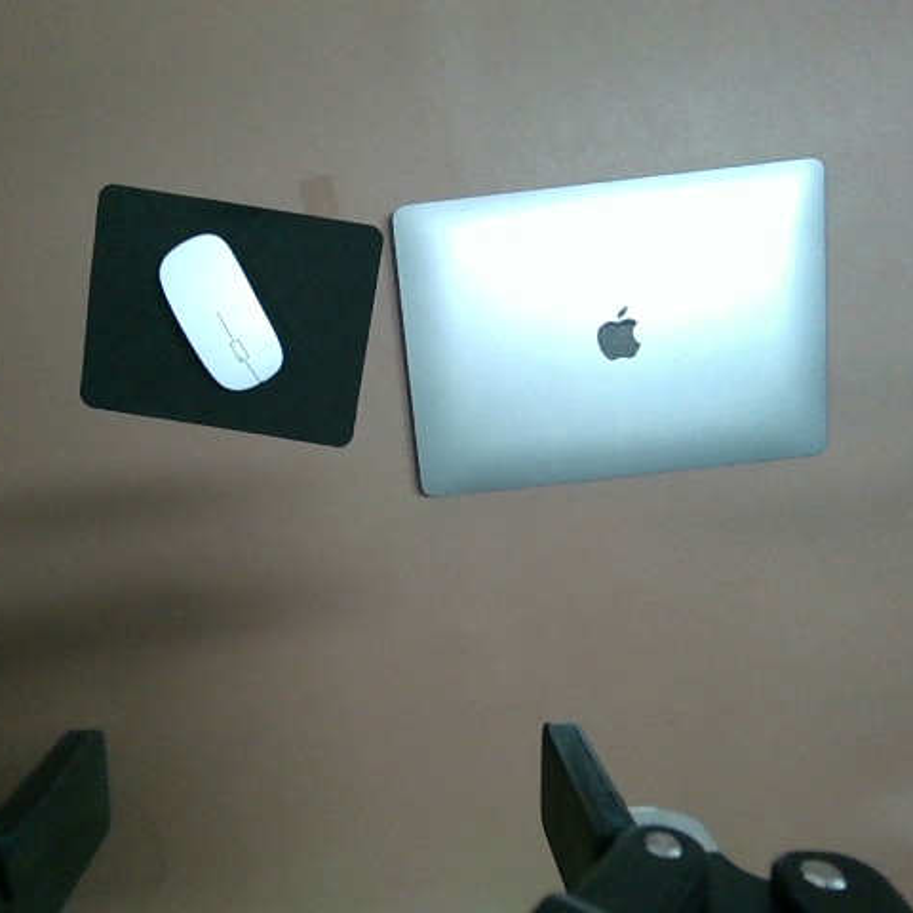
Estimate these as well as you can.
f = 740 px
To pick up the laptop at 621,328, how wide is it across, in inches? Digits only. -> 8.3
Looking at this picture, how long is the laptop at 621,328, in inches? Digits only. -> 11.9
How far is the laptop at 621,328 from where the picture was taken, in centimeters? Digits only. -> 53.2
